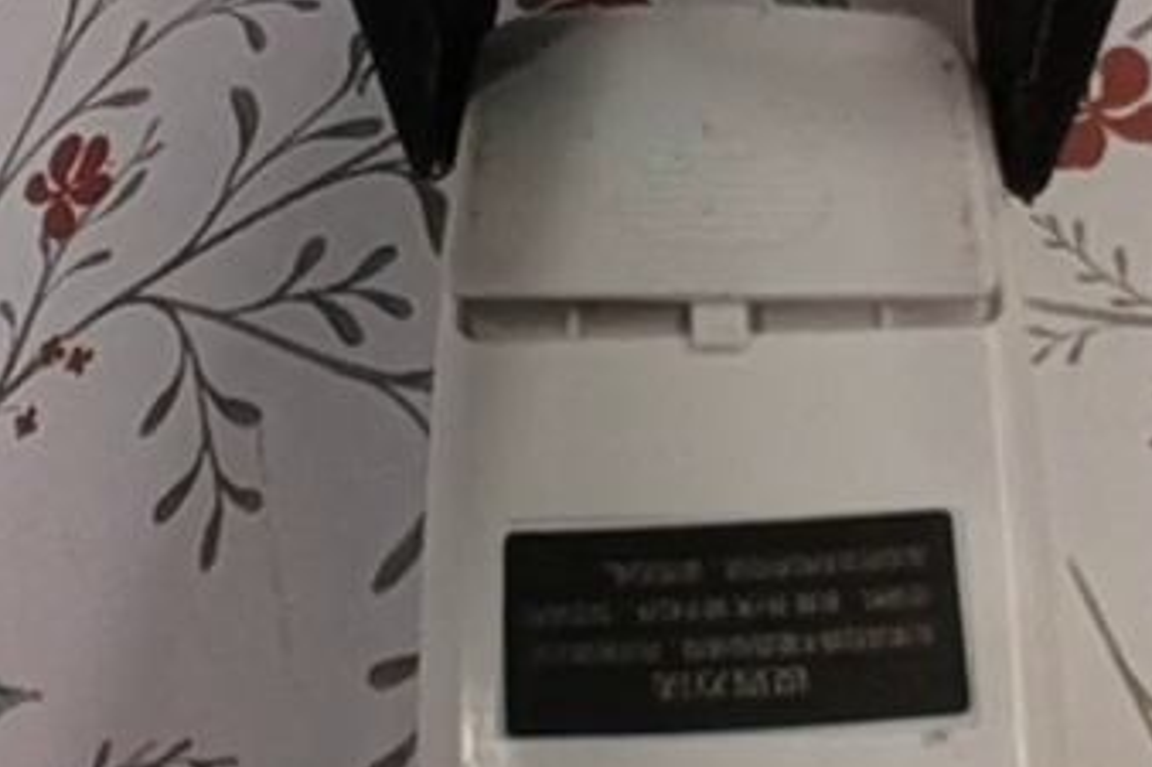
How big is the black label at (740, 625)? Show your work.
Physical span: about 3.6 cm
Endpoints: (506, 637), (959, 614)
Span in the image = sqrt((959 - 506)^2 + (637 - 614)^2) = 454 px
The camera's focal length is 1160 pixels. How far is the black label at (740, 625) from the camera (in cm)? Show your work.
Depth = focal length * physical span / span in the image = 1160 * 3.6 / 454 = 9.2 cm
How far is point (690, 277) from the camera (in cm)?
9.9
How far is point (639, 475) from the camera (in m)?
0.09
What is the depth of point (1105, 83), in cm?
13.1
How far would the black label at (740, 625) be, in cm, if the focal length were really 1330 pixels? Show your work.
Depth = focal length * physical span / span in the image = 1330 * 3.6 / 454 = 10.5 cm
